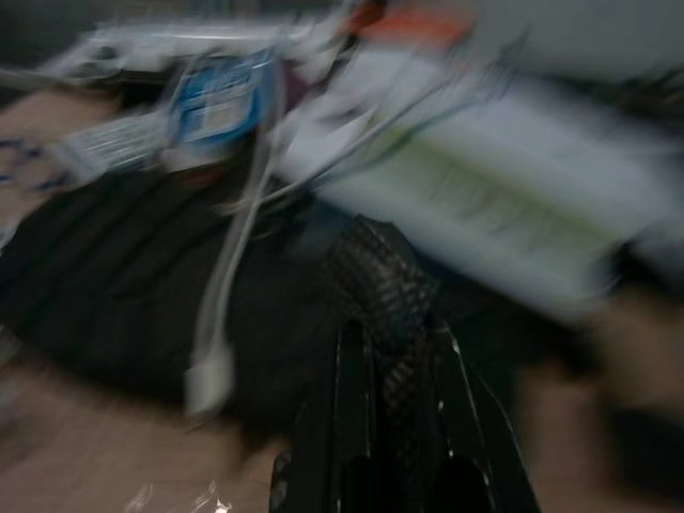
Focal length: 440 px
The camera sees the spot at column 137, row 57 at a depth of 419mm.
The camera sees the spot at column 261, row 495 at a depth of 151mm.
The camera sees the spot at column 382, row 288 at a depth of 86mm.
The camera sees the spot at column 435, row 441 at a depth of 67mm.
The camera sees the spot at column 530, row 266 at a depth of 184mm.
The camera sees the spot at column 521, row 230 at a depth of 187mm.
